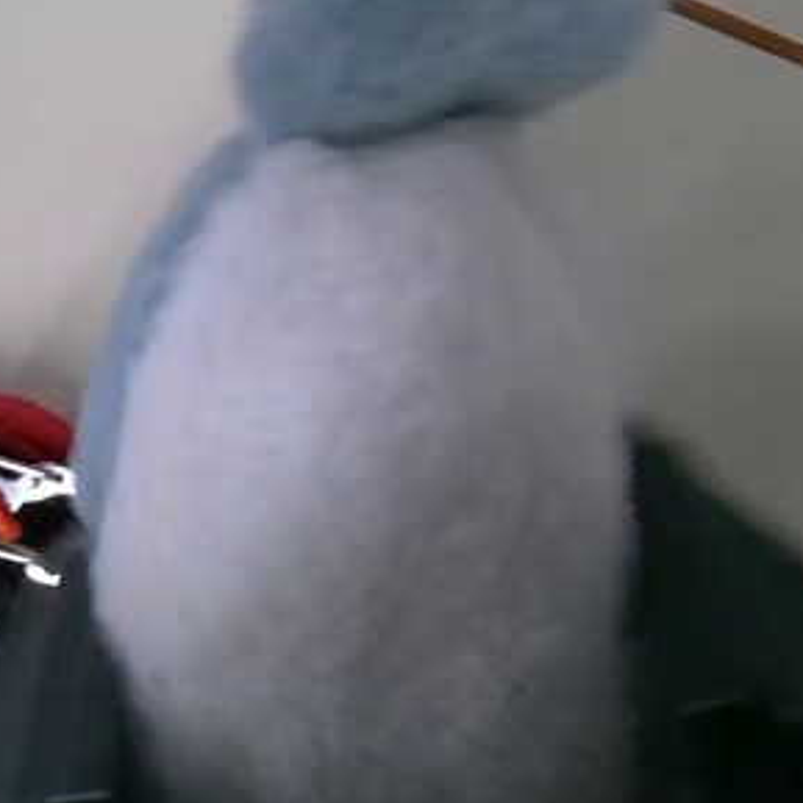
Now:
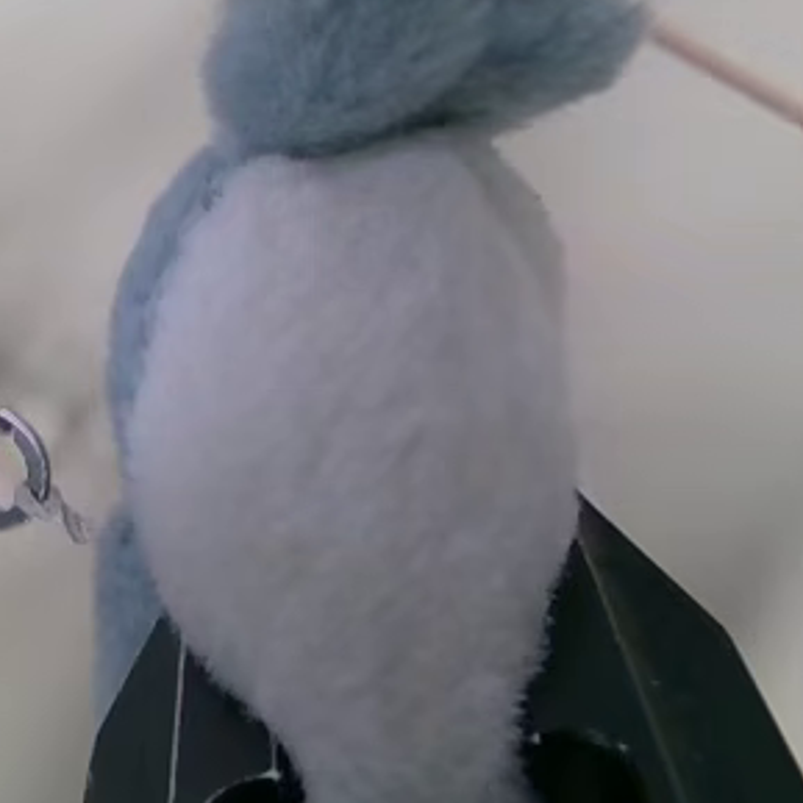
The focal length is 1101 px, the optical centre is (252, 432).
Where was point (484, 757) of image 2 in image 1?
moved
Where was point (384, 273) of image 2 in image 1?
moved
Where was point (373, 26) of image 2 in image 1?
moved
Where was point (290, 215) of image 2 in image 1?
moved
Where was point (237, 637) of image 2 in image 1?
moved
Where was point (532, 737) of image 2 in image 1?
on the gripper
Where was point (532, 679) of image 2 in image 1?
on the gripper
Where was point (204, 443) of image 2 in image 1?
moved
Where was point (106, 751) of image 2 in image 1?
on the gripper
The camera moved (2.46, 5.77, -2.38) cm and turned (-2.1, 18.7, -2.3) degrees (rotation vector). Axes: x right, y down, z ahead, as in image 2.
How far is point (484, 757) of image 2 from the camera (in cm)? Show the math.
In image 1: it moved, so can't triangulate
Depth ≈ 6.3 cm
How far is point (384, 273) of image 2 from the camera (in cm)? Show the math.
In image 1: it moved, so can't triangulate
Depth ≈ 6.7 cm
